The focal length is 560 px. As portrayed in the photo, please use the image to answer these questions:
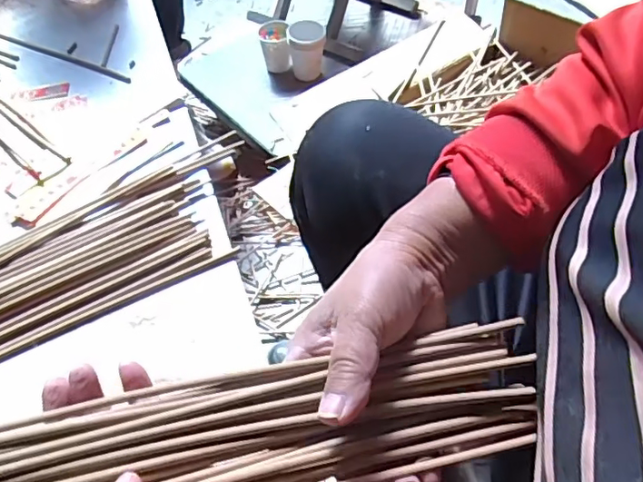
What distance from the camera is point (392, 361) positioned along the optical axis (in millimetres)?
290

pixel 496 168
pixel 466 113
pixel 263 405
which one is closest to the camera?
pixel 263 405

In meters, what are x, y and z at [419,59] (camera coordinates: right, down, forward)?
(0.154, -0.289, 0.876)

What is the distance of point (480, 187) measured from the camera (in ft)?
1.05

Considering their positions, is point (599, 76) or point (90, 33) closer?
point (599, 76)

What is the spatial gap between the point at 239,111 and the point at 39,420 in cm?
98.0

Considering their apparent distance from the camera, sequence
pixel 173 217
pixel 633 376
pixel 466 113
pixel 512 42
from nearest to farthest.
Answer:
pixel 633 376, pixel 173 217, pixel 466 113, pixel 512 42

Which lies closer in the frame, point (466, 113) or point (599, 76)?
point (599, 76)

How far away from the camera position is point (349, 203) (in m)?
0.50

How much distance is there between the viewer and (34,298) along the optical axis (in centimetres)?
40.3

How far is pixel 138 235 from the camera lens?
43.6cm

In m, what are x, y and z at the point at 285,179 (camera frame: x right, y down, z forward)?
(-0.051, -0.087, 0.771)

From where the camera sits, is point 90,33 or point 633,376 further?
point 90,33

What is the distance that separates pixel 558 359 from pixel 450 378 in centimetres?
6.0

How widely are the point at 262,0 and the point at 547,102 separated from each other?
1.30m

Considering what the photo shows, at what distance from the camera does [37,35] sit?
0.63m

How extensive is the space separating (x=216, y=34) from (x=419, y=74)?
0.70m

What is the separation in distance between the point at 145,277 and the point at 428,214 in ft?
0.72

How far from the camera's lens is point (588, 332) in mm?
234

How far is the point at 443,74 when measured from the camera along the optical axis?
89.0 cm

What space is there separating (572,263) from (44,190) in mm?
416

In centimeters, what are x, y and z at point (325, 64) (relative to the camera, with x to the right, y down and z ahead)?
(0.7, -35.0, 108.0)

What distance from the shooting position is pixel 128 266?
422mm
